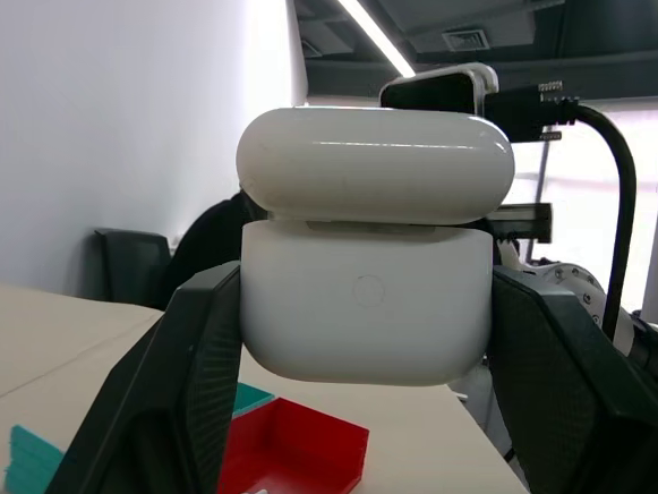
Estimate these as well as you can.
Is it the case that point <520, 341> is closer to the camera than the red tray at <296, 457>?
yes

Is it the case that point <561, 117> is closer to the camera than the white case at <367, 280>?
no

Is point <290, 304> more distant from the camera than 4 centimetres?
yes

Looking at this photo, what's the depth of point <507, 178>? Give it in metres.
Close to 0.080 metres.

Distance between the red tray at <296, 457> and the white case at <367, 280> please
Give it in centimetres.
My estimate is 30.6 centimetres.

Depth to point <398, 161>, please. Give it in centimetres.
Roughly 7.7 centimetres from the viewpoint.

